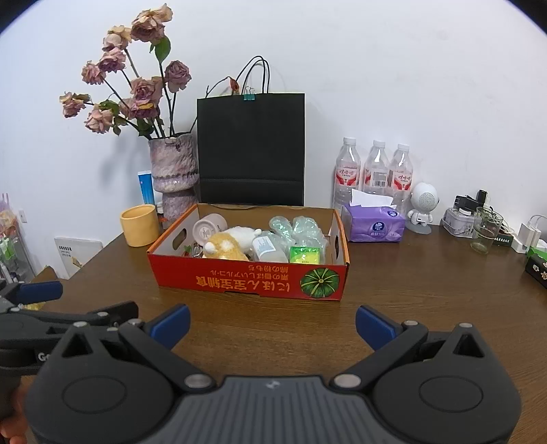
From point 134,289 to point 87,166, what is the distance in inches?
27.63

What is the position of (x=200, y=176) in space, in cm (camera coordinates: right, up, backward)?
(-18.2, 17.4, -59.8)

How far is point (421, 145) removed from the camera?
0.577 metres

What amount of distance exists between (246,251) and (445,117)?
646 millimetres

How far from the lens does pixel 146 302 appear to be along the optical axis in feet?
1.291

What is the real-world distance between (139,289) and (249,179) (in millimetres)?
346

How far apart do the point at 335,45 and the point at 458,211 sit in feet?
1.893

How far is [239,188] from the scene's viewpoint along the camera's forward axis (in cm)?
59.8

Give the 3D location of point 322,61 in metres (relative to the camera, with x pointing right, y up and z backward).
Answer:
(0.124, 0.476, -0.519)

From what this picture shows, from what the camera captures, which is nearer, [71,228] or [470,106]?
[470,106]

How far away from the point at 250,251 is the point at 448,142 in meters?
0.626

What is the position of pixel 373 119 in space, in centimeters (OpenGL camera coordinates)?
(26.3, 33.5, -57.3)

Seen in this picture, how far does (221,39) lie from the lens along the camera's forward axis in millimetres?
514

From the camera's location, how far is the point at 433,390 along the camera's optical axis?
1.78 inches

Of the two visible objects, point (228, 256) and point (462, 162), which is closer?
point (228, 256)

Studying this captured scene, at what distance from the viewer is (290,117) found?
0.499m

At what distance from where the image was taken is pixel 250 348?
0.319m

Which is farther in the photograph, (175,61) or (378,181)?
(378,181)

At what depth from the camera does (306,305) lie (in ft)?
1.289

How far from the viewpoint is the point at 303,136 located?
514 mm

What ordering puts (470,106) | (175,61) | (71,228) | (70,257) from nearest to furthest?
(175,61), (470,106), (71,228), (70,257)

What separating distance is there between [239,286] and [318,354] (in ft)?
0.548

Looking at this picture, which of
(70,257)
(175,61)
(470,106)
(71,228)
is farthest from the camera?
(70,257)
